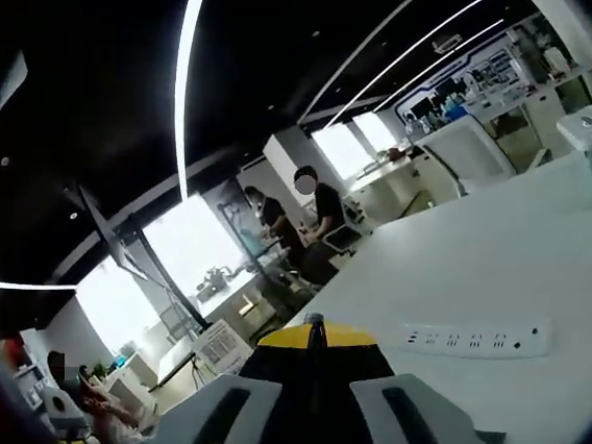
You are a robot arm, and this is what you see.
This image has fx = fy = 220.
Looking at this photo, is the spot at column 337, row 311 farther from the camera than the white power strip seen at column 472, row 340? yep
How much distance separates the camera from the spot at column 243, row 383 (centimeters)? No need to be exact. 6 cm
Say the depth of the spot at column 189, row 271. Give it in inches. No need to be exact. 156 in
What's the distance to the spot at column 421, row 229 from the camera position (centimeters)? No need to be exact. 68 cm
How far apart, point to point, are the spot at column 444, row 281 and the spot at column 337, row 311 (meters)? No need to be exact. 0.32 m
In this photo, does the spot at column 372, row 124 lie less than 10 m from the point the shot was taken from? yep
